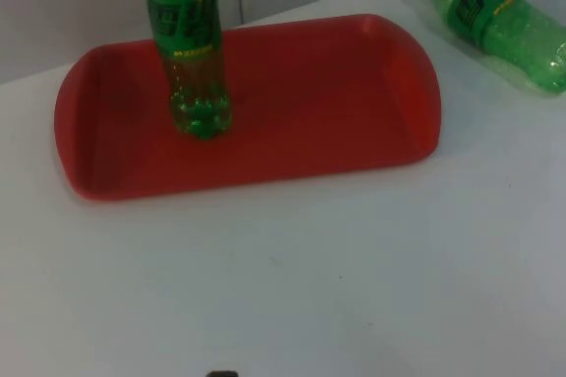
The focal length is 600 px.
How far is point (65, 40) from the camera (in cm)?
70.4
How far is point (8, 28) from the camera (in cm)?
66.7
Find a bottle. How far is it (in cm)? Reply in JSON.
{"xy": [187, 25], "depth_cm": 51.2}
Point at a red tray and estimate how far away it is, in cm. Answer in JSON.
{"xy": [335, 95], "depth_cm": 64.7}
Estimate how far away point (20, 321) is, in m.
0.487
